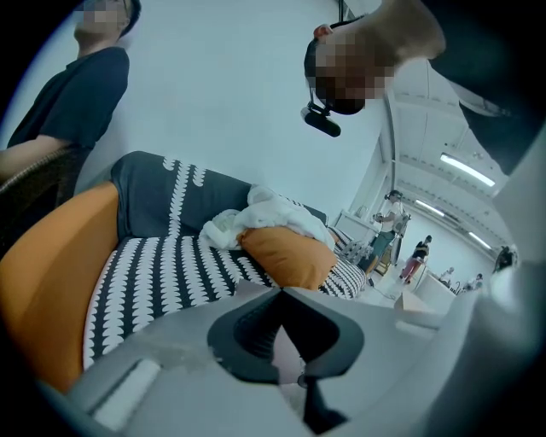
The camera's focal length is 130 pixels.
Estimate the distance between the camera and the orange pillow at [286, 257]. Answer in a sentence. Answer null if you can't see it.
Relative to the camera, the orange pillow at [286, 257] sits at a depth of 425 millimetres.
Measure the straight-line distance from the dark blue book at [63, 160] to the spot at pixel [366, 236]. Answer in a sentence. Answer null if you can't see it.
null
